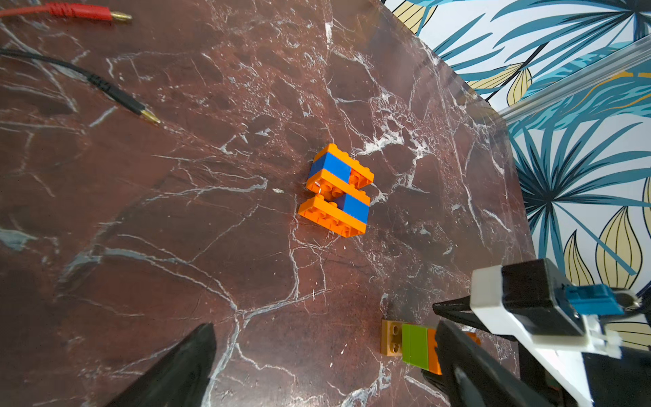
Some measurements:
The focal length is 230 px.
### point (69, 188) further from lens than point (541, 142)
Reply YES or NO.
NO

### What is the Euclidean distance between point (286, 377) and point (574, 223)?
It's about 0.748 m.

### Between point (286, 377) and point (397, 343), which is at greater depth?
Point (397, 343).

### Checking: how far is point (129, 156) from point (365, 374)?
My estimate is 0.272 m.

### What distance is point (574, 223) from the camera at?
The depth is 0.556 m.

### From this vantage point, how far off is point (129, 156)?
0.163 m, roughly.

